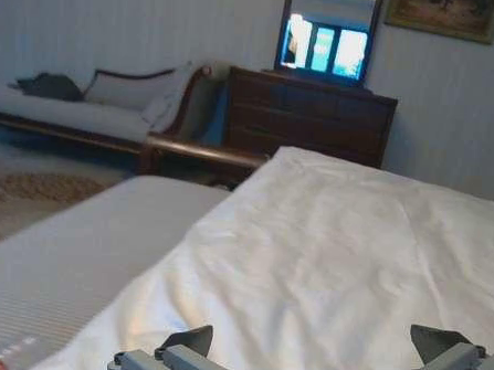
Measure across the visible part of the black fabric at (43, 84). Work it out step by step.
Real size ≈ 46.5 cm
Edge pixels: (16, 81), (80, 90)
Size in the image = √((80 - 16)² + (90 - 81)²) = 65 px
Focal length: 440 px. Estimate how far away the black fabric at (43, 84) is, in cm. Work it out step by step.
Distance = focal length · real size / size in the image = 440 · 46.5 / 65 = 314.8 cm
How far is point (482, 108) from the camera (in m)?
3.25
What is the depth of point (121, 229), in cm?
109.5
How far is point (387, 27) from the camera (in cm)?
313.6
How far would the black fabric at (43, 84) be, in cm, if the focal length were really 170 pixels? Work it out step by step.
Distance = focal length · real size / size in the image = 170 · 46.5 / 65 = 121.6 cm
